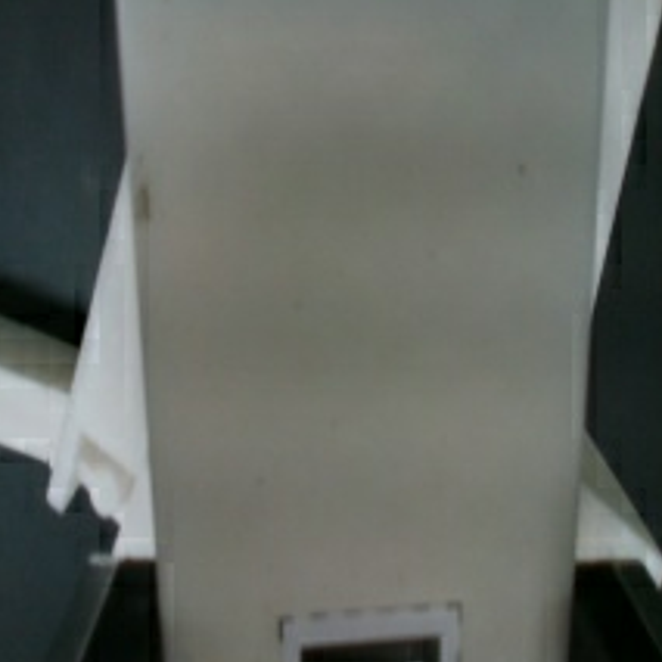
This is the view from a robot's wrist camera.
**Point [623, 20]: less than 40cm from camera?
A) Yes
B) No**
A

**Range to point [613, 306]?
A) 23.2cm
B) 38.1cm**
A

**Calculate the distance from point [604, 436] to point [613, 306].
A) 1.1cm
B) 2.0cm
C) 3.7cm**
C

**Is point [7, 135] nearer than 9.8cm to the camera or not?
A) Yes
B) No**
B

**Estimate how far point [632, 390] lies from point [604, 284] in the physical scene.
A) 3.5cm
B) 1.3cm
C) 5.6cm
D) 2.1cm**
A

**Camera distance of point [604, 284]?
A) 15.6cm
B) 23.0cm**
B

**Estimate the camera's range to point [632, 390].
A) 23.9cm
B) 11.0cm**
A

